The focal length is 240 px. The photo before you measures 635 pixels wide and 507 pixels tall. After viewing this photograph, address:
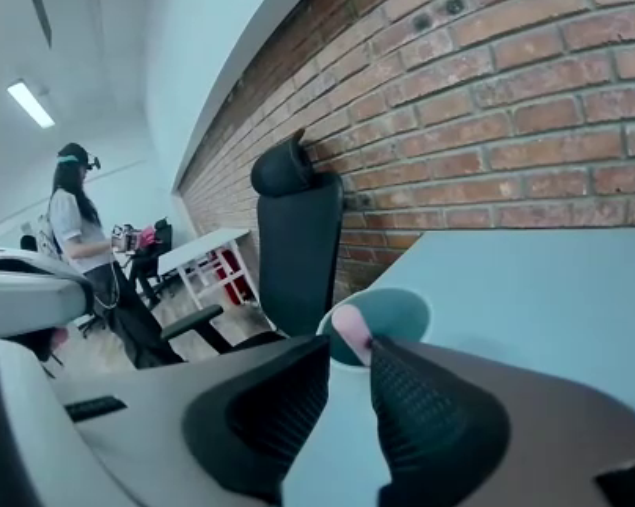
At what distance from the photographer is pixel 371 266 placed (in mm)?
752

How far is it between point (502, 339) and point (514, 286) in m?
0.094

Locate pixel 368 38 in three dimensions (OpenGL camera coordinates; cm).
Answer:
(9.6, 46.3, -37.5)

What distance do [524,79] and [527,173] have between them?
0.162m

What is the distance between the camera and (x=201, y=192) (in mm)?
2174

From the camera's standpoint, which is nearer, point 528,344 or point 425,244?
point 528,344

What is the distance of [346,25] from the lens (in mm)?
391

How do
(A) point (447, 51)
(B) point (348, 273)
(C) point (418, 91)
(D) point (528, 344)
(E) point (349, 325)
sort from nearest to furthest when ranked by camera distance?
1. (E) point (349, 325)
2. (D) point (528, 344)
3. (A) point (447, 51)
4. (C) point (418, 91)
5. (B) point (348, 273)

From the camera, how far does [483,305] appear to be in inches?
11.12

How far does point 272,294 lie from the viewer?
0.837m

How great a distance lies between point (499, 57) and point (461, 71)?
7.2 centimetres

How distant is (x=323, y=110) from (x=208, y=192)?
167.8cm

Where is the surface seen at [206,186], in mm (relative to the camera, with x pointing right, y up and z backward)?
(-967, 552, -1929)

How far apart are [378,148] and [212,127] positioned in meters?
1.205

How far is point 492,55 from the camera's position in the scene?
0.769 feet

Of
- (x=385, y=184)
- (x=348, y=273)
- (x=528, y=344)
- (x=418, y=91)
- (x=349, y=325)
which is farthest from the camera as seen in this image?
(x=348, y=273)

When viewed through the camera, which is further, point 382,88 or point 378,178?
point 378,178

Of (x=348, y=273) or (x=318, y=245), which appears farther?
(x=348, y=273)

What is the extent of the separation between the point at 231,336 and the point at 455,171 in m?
1.917

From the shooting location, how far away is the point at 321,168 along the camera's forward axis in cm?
70.9

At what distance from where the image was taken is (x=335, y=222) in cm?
54.4

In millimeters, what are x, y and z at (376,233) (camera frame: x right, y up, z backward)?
(167, 57, -659)

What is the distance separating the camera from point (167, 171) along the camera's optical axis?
9.129ft
